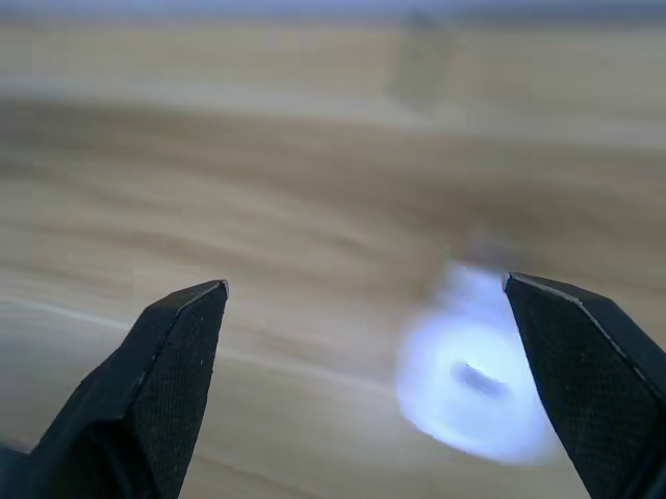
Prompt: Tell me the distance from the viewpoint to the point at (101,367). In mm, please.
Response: 65

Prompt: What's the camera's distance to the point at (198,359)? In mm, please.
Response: 82

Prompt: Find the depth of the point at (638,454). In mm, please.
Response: 60

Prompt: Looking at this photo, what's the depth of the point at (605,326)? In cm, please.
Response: 6.9

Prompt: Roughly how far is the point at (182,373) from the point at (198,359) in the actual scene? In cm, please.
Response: 0.8

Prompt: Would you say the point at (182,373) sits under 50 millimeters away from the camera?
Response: nope

